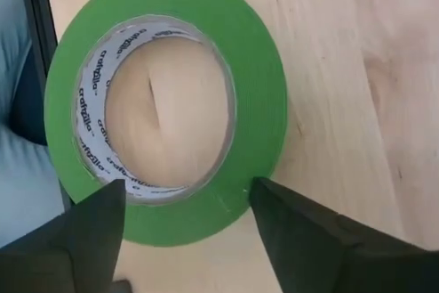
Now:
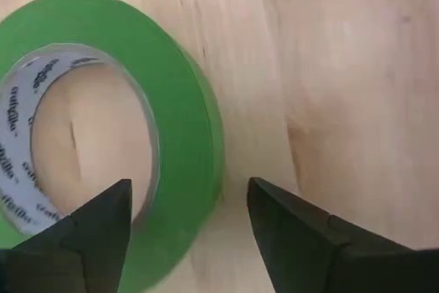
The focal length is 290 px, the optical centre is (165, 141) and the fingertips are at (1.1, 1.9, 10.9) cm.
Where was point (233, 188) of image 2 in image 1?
[308, 120]
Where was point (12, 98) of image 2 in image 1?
[100, 60]
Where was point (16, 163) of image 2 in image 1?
[93, 119]
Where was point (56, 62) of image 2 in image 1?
[143, 32]
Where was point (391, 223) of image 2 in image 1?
out of view
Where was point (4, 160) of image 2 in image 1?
[85, 115]
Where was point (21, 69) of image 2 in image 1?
[115, 34]
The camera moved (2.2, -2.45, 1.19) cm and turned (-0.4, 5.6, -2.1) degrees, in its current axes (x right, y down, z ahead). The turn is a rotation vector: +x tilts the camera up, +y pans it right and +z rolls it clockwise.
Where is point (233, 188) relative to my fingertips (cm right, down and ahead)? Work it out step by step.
In image 1: (308, 120)
Lens distortion: small
Without the rotation = (308, 120) rotated by (0.4, -5.6, 2.1) degrees = (275, 123)
Shift in y = 123 − 188 = -65 px
Pixels from centre = 123 − 141 = -18 px
Depth = (focal length × move down − pixels from centre × move ahead) / shift = (290 × (-2.45) − (-18) × 1.19) / (-65) = (-710.5 − (-21.42)) / (-65) = -689.08 / (-65) = 10.6 cm
Right of the camera = (x − centre x) × depth / focal length = (233 − 165) × 10.6 / 290 = 2.5 cm
Down from the camera = (y − centre y) × depth / focal length = (188 − 141) × 10.6 / 290 = 1.7 cm
From the fingertips = (right, down, depth) − fingertips = (2.5, 1.7, 10.6) − (1.1, 1.9, 10.9) = (1.4, -0.2, -0.3) cm
Between the fingers? yes
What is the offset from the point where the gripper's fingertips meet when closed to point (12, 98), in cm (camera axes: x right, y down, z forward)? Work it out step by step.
In image 1: (100, 60)
Lens distortion: small
Without the rotation = (100, 60) rotated by (0.4, -5.6, 2.1) degrees = (72, 53)
Shift in x = 72 − 12 = 60 px
Pixels from centre = 72 − 165 = -93 px
Depth = (focal length × move right − pixels from centre × move ahead) / shift = (290 × 2.2 − (-93) × 1.19) / 60 = (638 − (-110.67)) / 60 = 748.67 / 60 = 12.5 cm
Right of the camera = (x − centre x) × depth / focal length = (12 − 165) × 12.5 / 290 = -6.6 cm
Down from the camera = (y − centre y) × depth / focal length = (98 − 141) × 12.5 / 290 = -1.9 cm
From the fingertips = (right, down, depth) − fingertips = (-6.6, -1.9, 12.5) − (1.1, 1.9, 10.9) = (-7.7, -3.8, 1.6) cm
Between the fingers? no
